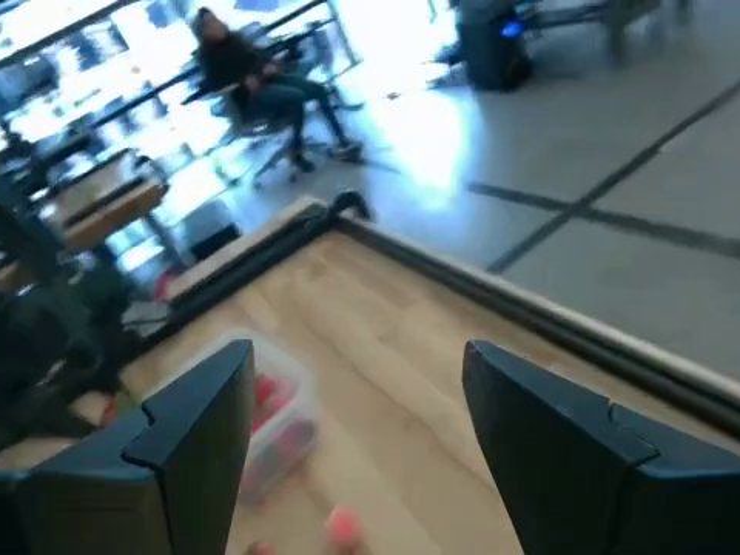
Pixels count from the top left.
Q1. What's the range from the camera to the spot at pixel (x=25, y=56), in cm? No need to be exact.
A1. ~328 cm

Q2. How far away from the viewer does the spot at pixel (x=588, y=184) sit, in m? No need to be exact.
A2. ~2.15 m

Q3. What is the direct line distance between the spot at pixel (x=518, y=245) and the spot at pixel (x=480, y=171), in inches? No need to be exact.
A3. ~28 in

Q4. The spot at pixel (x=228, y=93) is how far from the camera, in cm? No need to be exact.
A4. ~350 cm

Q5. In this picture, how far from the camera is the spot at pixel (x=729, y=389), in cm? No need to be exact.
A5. ~35 cm

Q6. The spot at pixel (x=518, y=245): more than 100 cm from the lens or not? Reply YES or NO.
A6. YES

